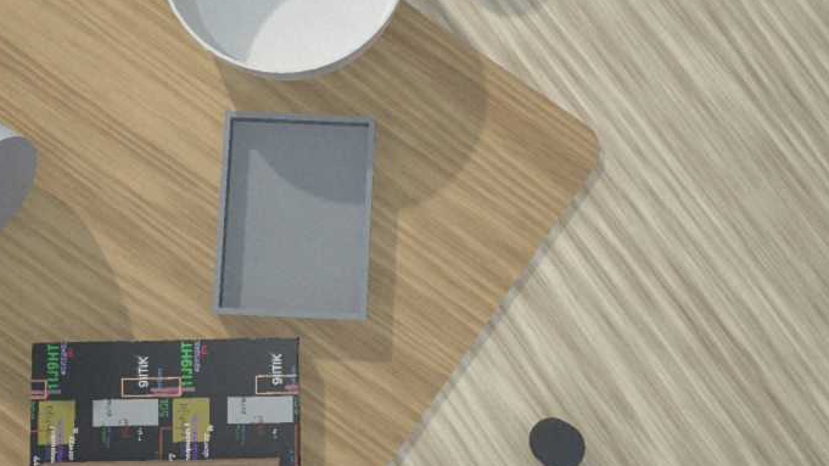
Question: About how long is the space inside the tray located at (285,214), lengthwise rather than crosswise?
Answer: 102 millimetres

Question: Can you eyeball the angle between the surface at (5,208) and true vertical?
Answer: 0 deg

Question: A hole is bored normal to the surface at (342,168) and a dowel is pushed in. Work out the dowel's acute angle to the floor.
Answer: 90 deg

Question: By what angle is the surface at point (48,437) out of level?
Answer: 0 deg

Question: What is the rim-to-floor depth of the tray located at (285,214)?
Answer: 9 millimetres

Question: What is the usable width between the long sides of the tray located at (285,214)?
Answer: 74 millimetres

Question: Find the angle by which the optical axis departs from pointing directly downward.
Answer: 7 deg

